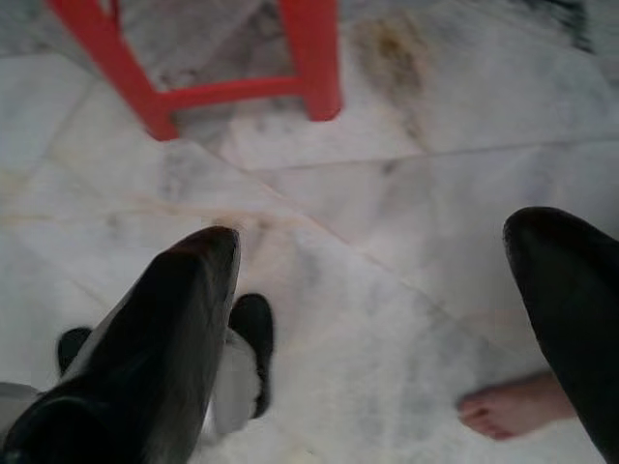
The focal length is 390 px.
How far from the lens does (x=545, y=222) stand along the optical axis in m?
0.09

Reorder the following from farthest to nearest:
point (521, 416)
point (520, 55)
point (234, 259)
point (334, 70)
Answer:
1. point (520, 55)
2. point (521, 416)
3. point (334, 70)
4. point (234, 259)

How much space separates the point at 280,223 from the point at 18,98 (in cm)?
57.6

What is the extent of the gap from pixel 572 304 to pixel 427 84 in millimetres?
682

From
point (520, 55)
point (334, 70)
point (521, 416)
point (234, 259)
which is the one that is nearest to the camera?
point (234, 259)

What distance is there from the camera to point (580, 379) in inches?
2.88

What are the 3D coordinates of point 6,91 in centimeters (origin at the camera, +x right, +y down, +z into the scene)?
(-59.6, -26.5, 75.9)

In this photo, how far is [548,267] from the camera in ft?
0.27

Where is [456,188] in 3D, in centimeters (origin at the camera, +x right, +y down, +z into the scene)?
(24.5, -6.5, 66.1)

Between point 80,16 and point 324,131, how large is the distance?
15.14 inches

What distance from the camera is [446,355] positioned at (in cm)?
63.3

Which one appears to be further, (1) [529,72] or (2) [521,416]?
(1) [529,72]

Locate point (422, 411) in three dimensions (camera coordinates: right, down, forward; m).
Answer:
(0.178, 0.297, 0.626)

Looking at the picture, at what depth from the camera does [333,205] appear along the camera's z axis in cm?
65.6

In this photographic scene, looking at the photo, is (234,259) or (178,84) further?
(178,84)

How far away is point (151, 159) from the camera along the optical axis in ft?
2.19

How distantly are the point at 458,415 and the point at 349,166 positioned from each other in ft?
1.45

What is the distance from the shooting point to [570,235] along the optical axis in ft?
0.25

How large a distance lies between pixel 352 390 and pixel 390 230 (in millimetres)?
266

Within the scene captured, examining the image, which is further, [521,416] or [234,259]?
[521,416]

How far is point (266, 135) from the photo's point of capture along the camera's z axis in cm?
66.7

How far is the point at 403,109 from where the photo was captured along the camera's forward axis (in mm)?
673

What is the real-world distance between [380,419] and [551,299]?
24.49 inches
